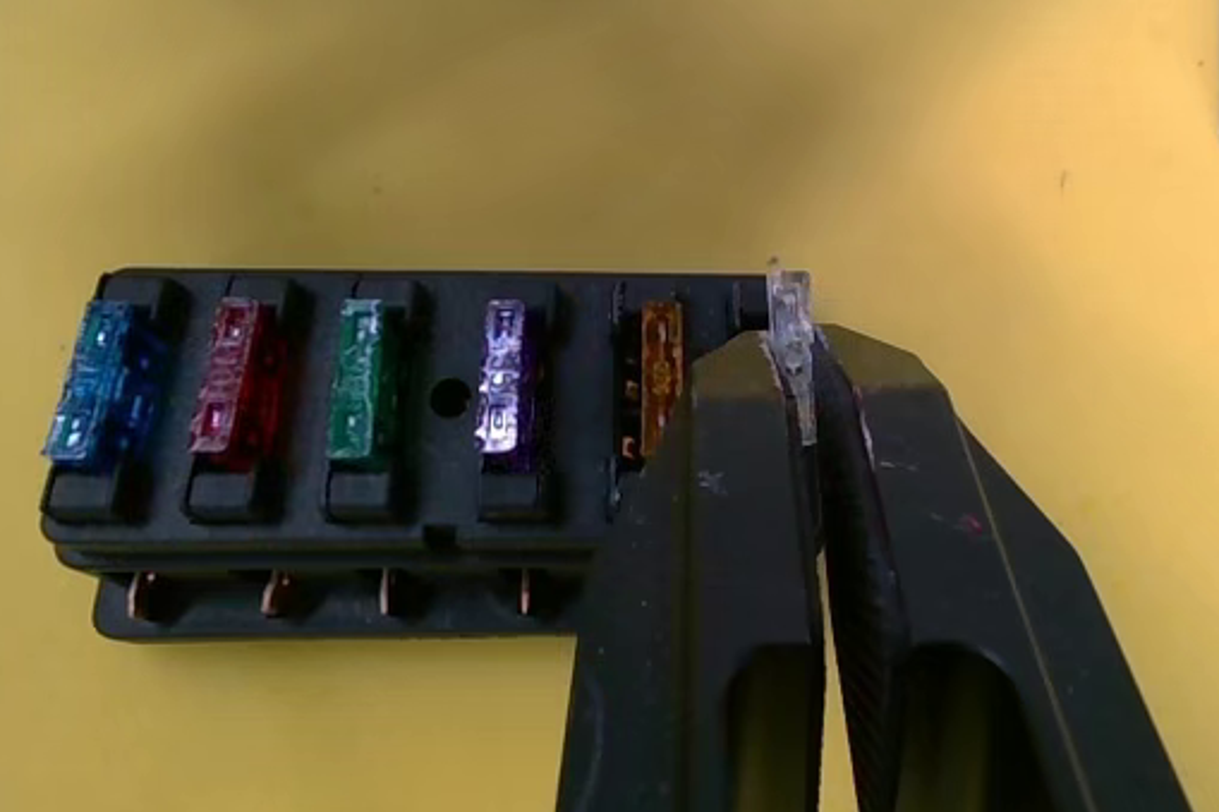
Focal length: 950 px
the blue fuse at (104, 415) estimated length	1.9 cm
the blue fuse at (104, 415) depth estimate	10.5 cm
